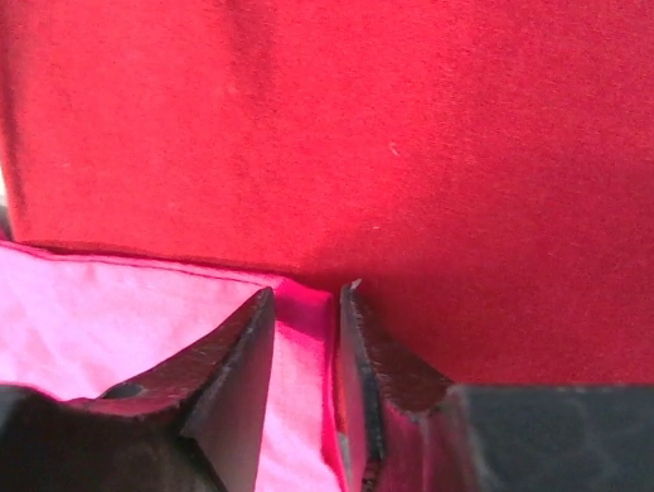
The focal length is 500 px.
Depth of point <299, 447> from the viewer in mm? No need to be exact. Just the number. 192
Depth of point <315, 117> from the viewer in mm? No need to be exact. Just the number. 134
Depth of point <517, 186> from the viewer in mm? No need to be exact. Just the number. 120
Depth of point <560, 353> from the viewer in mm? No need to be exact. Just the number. 129
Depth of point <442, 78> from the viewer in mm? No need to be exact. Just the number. 118
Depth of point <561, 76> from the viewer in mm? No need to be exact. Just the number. 109
